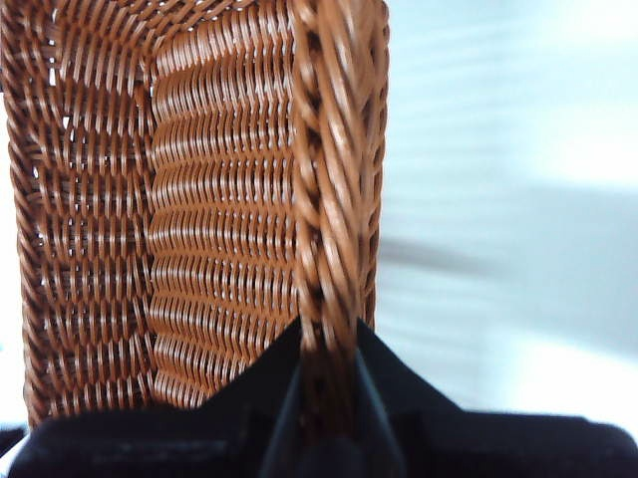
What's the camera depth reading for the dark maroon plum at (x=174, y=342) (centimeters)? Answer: I don't see the dark maroon plum anywhere in the frame.
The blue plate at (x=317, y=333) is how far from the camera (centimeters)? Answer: I can't find the blue plate in this picture.
